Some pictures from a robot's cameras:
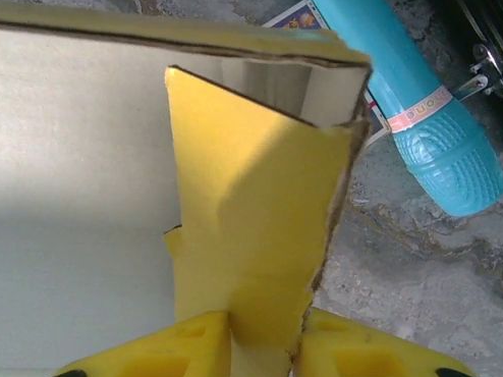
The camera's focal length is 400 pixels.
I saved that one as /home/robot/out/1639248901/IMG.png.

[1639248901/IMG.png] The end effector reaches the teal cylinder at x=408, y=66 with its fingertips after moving 3.2 in to the right, 1.4 in up and 5.8 in forward.
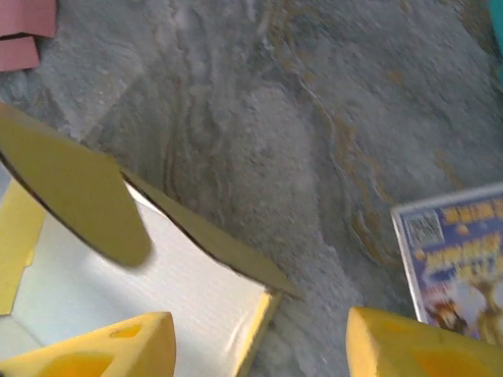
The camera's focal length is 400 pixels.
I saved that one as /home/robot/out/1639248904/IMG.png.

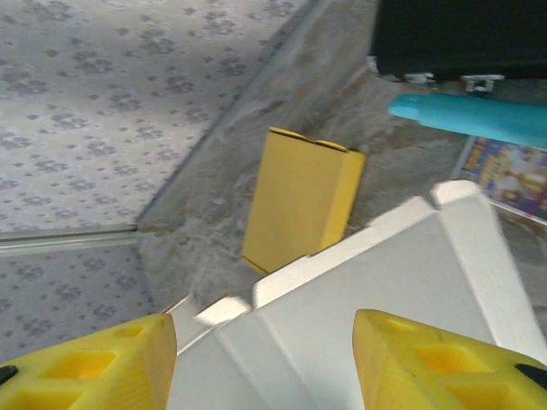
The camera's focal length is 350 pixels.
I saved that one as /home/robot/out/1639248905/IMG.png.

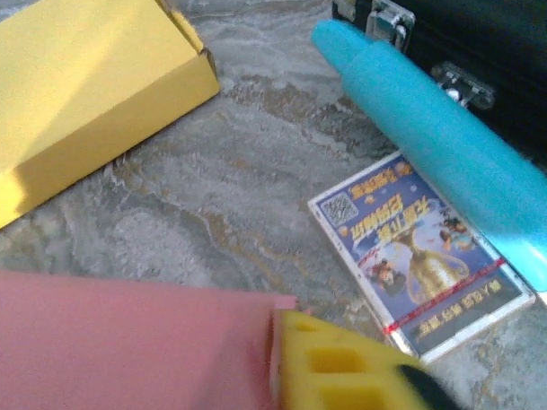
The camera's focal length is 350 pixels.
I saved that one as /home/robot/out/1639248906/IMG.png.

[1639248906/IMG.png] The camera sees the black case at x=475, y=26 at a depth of 6.1 in.
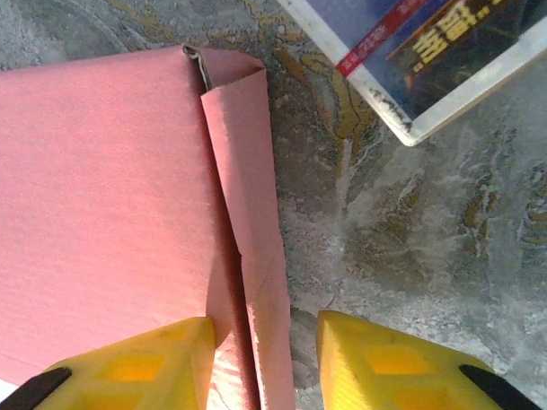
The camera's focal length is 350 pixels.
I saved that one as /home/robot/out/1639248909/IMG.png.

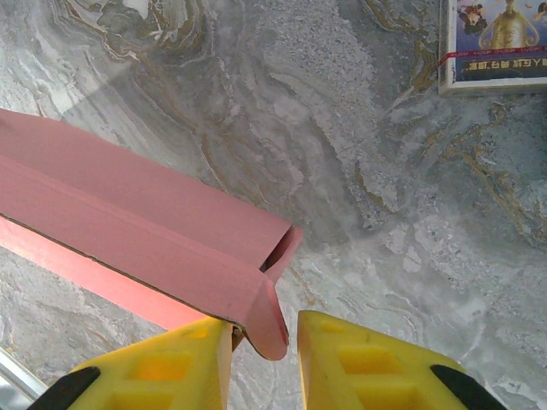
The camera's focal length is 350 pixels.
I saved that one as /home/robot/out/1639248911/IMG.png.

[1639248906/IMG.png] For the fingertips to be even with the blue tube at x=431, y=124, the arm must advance 3.4 in.
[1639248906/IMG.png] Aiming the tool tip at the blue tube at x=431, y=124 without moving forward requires 3.0 in to the right and 1.4 in up.
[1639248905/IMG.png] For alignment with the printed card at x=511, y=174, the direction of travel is right.
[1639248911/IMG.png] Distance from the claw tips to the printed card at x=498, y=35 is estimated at 7.9 in.
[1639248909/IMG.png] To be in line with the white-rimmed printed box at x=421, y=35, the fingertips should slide 1.0 in to the right.
